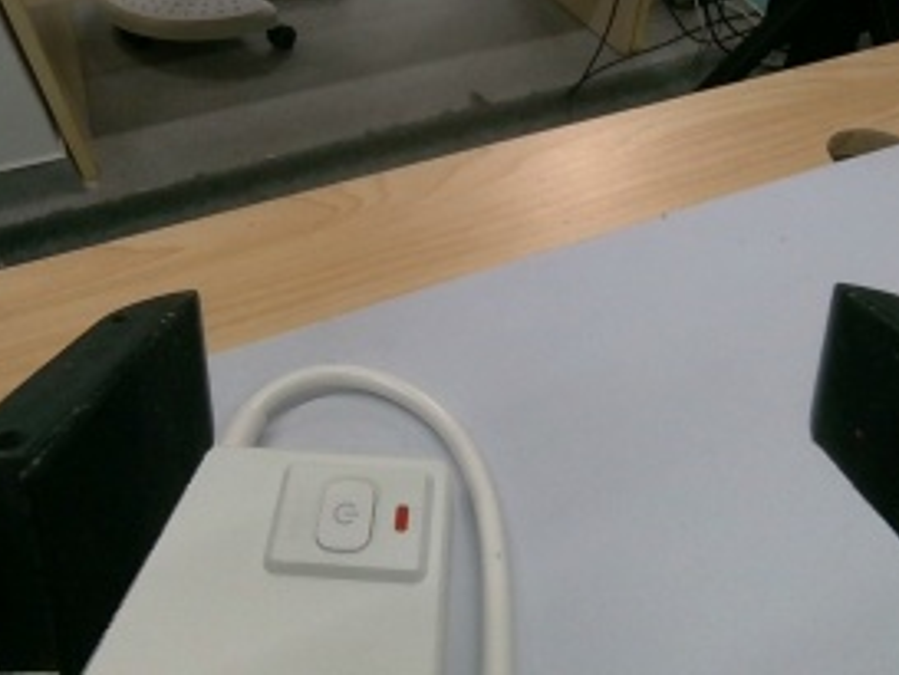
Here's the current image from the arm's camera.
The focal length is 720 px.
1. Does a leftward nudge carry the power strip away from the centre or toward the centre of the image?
away from the centre
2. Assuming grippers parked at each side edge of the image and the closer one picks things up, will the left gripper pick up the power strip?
yes
